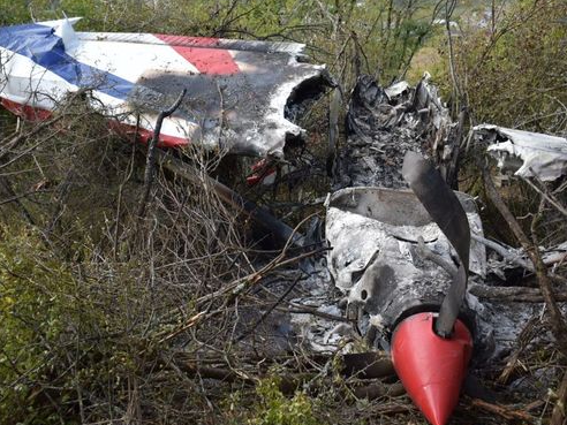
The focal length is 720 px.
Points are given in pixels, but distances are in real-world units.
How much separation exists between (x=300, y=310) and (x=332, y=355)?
0.57m

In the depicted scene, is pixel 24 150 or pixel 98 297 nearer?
pixel 98 297

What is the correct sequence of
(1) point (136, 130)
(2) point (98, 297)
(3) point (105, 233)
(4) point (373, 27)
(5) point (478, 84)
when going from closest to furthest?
(2) point (98, 297) < (3) point (105, 233) < (1) point (136, 130) < (5) point (478, 84) < (4) point (373, 27)

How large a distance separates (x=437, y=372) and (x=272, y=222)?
275 centimetres

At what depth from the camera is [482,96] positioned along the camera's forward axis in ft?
30.0

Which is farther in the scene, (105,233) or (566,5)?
(566,5)

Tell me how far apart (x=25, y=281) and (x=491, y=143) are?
14.5 feet

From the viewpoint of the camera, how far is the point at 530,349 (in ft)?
15.5

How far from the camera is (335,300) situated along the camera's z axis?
17.9ft

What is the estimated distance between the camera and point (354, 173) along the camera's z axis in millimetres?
6707

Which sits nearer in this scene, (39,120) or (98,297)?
(98,297)

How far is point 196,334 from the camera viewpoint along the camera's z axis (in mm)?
4465

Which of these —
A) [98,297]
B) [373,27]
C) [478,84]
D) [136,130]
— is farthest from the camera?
[373,27]

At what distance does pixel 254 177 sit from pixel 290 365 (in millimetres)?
2396

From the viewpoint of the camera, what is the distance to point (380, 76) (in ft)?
36.5

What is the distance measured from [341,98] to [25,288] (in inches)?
183

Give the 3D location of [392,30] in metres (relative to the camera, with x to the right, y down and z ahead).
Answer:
(1.74, -2.90, 11.42)

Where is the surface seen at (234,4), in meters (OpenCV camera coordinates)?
(-0.74, -3.15, 10.82)

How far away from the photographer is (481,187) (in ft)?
27.6

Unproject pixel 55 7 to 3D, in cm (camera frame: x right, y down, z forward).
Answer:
(-358, -323, 1130)

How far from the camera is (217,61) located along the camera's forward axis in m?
7.41

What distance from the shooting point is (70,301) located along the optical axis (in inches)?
159

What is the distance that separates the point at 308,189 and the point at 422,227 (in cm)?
226
